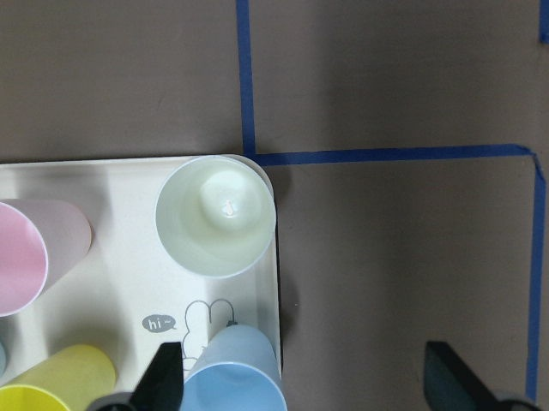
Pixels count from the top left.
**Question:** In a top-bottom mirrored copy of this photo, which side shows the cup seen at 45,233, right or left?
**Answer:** left

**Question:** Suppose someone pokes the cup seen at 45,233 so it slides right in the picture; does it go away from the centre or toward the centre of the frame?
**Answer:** toward the centre

